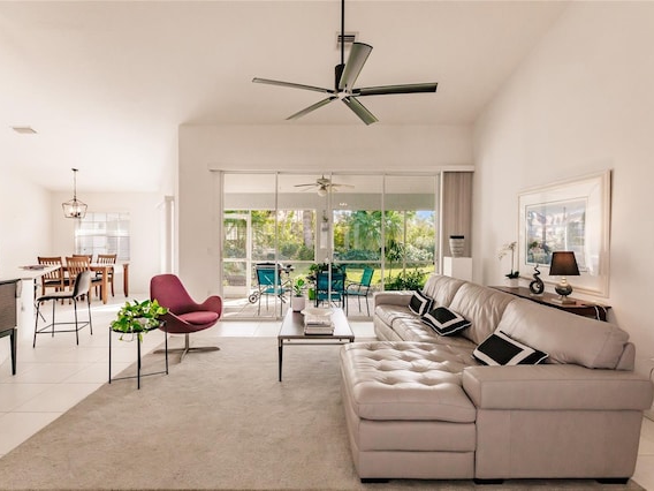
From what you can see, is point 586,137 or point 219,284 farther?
point 219,284

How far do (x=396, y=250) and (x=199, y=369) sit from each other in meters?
3.58

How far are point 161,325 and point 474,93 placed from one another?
4914mm

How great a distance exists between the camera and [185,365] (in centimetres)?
398

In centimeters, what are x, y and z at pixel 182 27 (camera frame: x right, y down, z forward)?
(-152, -230, 409)

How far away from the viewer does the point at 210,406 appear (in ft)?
9.91

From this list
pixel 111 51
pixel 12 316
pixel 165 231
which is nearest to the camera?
pixel 12 316

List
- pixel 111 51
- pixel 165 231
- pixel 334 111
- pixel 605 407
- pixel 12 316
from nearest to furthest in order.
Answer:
pixel 605 407 → pixel 12 316 → pixel 111 51 → pixel 334 111 → pixel 165 231

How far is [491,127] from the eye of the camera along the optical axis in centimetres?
550

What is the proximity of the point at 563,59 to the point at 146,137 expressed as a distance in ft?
19.4

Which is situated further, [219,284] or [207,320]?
[219,284]

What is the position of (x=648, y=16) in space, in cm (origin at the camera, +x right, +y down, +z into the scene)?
(245, -174, 296)

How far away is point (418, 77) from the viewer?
500 centimetres

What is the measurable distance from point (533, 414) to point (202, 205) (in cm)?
517

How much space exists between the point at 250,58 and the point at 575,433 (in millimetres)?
4663

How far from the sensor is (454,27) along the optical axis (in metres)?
4.19

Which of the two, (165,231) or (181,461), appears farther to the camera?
(165,231)

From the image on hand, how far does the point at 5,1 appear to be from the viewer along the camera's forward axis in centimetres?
367

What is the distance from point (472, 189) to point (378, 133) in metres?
1.73

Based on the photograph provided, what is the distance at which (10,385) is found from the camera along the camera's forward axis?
3414 mm

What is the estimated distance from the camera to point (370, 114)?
3.67 metres

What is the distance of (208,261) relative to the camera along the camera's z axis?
6.01 m

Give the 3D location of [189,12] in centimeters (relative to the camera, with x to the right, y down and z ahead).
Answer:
(-138, -234, 390)
